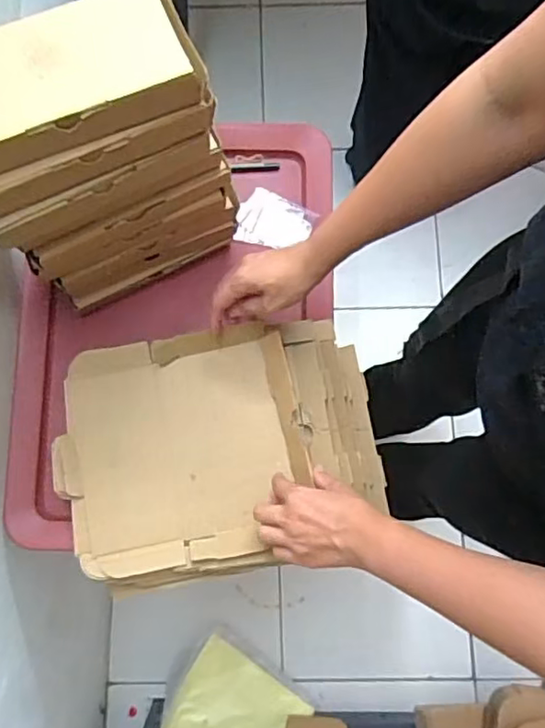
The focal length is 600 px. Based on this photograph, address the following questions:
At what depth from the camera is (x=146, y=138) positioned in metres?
0.468

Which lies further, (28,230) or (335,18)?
(335,18)

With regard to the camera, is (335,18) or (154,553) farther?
(335,18)

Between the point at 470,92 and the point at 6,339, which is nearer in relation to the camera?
the point at 470,92

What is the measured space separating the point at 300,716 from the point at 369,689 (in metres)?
0.188

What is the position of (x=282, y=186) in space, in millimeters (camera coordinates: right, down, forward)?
(9, -224, 762)

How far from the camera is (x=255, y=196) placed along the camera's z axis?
729 mm

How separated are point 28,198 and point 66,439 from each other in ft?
0.901

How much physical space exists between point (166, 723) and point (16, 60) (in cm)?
107.7

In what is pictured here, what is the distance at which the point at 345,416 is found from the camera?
0.659 metres

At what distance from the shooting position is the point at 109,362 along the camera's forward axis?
2.156 ft

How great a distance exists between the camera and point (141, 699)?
1.172 metres

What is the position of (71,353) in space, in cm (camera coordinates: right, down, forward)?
(-23.8, -1.2, 68.2)

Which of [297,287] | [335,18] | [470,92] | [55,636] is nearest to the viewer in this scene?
[470,92]

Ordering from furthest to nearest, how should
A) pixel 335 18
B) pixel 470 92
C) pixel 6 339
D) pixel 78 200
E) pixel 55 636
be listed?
pixel 335 18 → pixel 55 636 → pixel 6 339 → pixel 78 200 → pixel 470 92

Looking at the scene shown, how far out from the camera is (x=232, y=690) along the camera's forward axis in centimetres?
108.6

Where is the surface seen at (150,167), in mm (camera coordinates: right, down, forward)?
(-106, -166, 502)

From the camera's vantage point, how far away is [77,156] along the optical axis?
45.2 centimetres

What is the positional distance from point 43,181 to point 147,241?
0.539ft

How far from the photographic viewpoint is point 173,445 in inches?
25.71

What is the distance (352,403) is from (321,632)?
31.35 inches

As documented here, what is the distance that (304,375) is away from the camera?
66.6 cm

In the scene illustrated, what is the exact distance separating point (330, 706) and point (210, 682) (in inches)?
10.18
